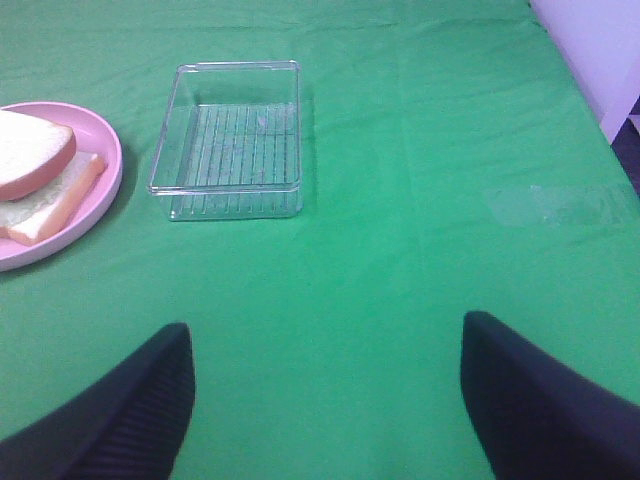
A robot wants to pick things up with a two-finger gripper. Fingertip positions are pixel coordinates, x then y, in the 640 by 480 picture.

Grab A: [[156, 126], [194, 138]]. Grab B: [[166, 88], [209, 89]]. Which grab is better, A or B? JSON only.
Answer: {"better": "A", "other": "finger_hits_object"}

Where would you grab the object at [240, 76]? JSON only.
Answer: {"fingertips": [[148, 141], [196, 141]]}

